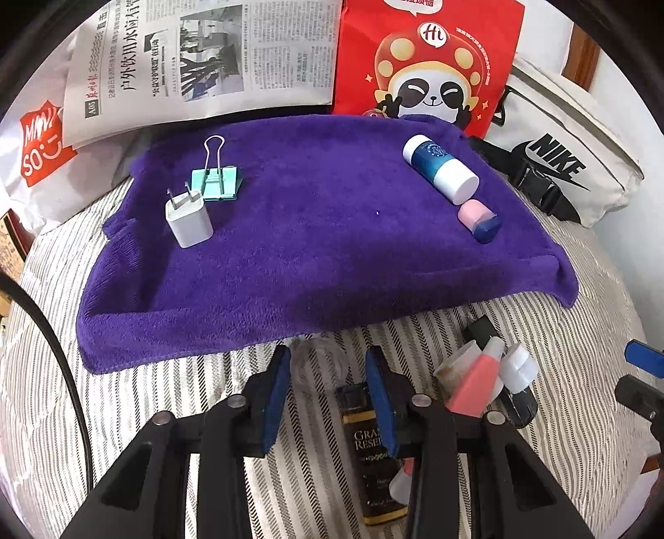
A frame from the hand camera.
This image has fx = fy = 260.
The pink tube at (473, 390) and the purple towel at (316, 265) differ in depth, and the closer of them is the pink tube.
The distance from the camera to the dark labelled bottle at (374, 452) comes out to 100mm.
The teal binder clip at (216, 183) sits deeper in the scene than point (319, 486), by 81mm.
